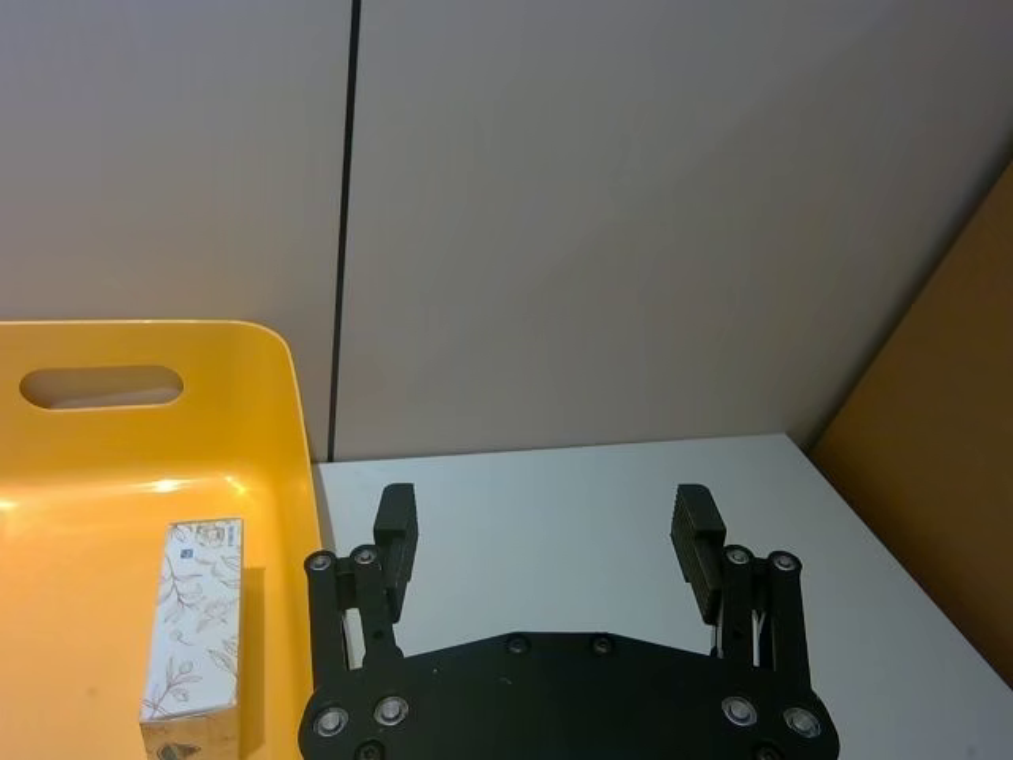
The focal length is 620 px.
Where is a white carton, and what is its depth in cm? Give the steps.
Location: (192, 689)
Edges: (152, 638), (238, 640)
Span in the image = √((238 − 152)² + (640 − 638)²) = 86 px
Actual span ≈ 3.4 cm
Depth = focal length × actual span ÷ span in the image = 620 × 3.4 ÷ 86 = 24.5 cm
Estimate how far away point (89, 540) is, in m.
0.361
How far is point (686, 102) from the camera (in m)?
0.347
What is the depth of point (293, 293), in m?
0.358
